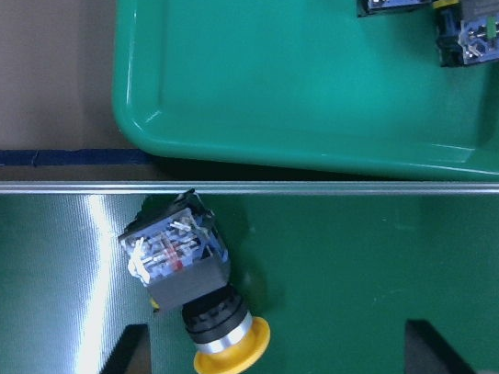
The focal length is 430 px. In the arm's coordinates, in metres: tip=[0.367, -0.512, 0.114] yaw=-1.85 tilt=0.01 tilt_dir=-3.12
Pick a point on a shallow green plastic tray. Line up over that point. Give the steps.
Shallow green plastic tray: at (247, 62)
Spot straight below the gripper: (266, 282)
Gap right in the picture ≈ -0.007 m
Gap up in the picture ≈ 0.114 m
Picture right, in the arm's axes = (cos(yaw), sin(yaw)) = (cos(-1.85), sin(-1.85)) = (-0.276, -0.961)
Picture up, in the arm's axes = (-sin(yaw), cos(yaw)) = (0.961, -0.276)
Move = gap right × picture right + gap up × picture up = -0.007 × (-0.276, -0.961) + 0.114 × (0.961, -0.276) = (0.111, -0.025) m
New position = tip + move = (0.367, -0.512) + (0.111, -0.025) = (0.478, -0.537) m
Length of the move = √(0.111² + (-0.025)²) = 0.114 m
Lined up already (within 0.02 m)? 0.114 ≥ 0.02, so no
